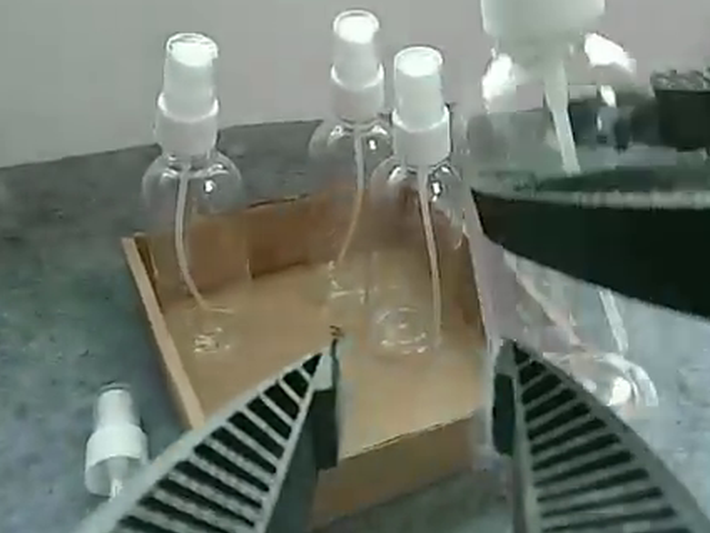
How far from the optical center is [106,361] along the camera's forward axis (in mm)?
341

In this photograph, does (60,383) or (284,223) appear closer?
(60,383)

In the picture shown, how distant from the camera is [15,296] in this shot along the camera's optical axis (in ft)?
1.224

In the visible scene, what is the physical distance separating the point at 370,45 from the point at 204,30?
20.6cm

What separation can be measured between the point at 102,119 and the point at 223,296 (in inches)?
6.71

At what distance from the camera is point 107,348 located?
1.141 ft

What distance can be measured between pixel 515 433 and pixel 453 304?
26.8cm

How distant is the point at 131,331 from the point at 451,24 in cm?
30.8

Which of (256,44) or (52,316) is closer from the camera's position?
(52,316)

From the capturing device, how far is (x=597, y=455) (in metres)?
0.098

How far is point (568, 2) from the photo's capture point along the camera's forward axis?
12.7cm

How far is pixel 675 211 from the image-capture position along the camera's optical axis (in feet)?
0.354

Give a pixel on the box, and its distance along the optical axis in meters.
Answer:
(400, 448), 0.267 meters

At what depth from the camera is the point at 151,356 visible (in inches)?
13.54

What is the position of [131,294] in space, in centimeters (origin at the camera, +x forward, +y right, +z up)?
(37.6, -11.0, -1.4)

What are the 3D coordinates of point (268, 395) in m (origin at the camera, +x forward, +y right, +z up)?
(0.119, -0.014, -0.020)

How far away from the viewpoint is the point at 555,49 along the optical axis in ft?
0.437

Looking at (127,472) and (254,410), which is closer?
(254,410)
